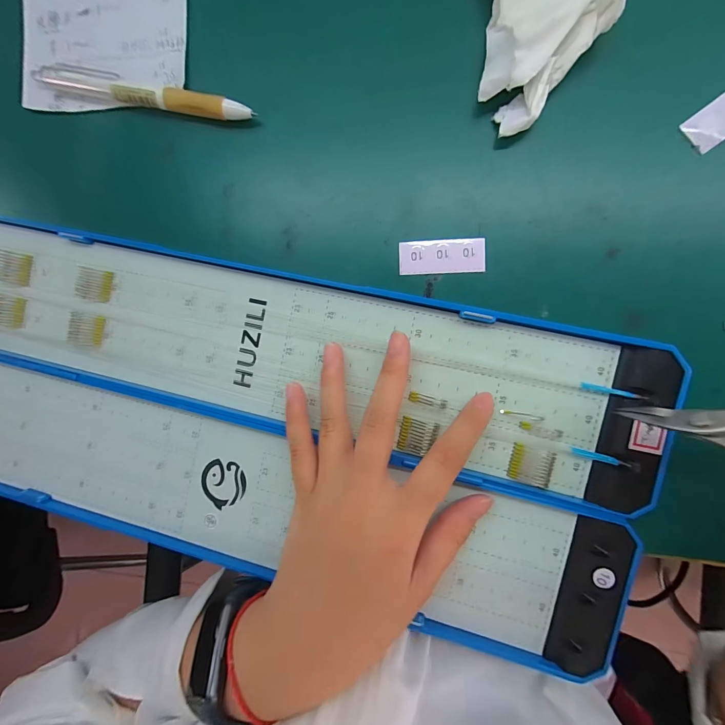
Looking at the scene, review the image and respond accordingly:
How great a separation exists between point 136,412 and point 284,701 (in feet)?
0.571

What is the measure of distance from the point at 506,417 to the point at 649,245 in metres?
0.115

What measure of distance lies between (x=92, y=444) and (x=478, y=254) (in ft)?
0.873

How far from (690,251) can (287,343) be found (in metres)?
0.219

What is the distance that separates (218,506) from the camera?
214 millimetres

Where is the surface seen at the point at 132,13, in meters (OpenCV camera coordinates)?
(-0.140, -0.213, 0.215)

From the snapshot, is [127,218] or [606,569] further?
[127,218]

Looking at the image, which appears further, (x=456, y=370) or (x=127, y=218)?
(x=127, y=218)

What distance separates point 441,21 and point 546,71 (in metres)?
0.070

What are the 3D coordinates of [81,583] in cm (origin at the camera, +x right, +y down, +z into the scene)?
(-59.5, 46.8, 74.7)

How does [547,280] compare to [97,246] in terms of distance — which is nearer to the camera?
[547,280]

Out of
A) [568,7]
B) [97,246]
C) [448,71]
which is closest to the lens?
[568,7]

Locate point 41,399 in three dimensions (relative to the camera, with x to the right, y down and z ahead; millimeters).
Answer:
(-210, 24, 231)

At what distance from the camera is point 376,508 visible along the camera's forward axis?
16.1 centimetres

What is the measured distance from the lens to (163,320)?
0.713 ft

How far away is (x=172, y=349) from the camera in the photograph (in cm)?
21.7

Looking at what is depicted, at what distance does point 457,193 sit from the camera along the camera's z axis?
19.5 centimetres

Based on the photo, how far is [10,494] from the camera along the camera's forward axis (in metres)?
0.230

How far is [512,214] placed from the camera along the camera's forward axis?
0.626 ft

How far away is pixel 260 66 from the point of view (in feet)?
0.701

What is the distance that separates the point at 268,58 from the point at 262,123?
0.141ft

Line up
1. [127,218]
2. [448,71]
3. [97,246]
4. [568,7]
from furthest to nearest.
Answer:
1. [127,218]
2. [97,246]
3. [448,71]
4. [568,7]

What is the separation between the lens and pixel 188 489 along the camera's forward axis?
0.714ft
